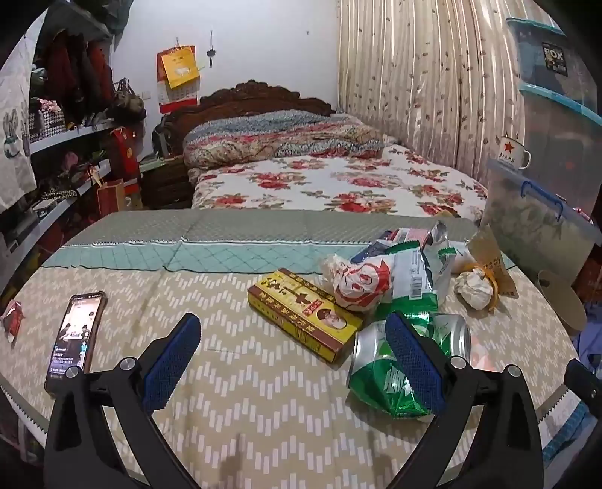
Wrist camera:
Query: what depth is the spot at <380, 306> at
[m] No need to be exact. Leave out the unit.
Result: 0.23
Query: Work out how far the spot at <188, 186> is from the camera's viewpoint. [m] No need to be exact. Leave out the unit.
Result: 1.61
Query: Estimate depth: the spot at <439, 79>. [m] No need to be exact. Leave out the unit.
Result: 0.96
